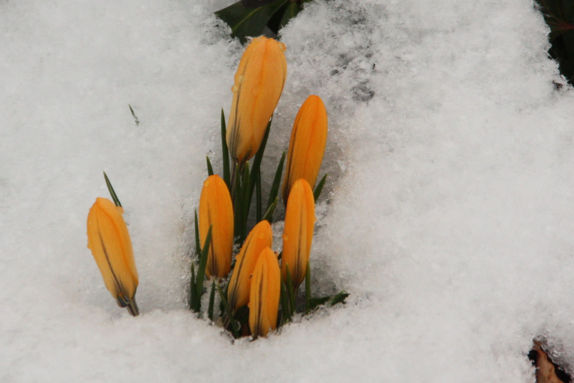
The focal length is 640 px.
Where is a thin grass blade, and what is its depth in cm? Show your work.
Position in the image: (225, 152)
Edge pixels: (221, 108), (229, 192)
Span in the image = sqrt((229 - 221)^2 + (192 - 108)^2) = 84 px
Real span ≈ 2.8 cm
Distance = focal length * real span / span in the image = 640 * 2.8 / 84 = 21.3 cm
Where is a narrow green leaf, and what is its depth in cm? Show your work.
Position in the image: (202, 268)
Edge pixels: (196, 311), (211, 225)
Span in the image = sqrt((211 - 196)^2 + (311 - 225)^2) = 87 px
Real span ≈ 2.6 cm
Distance = focal length * real span / span in the image = 640 * 2.6 / 87 = 19.1 cm
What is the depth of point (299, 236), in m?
0.18
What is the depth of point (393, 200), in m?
0.21
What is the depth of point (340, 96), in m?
0.24
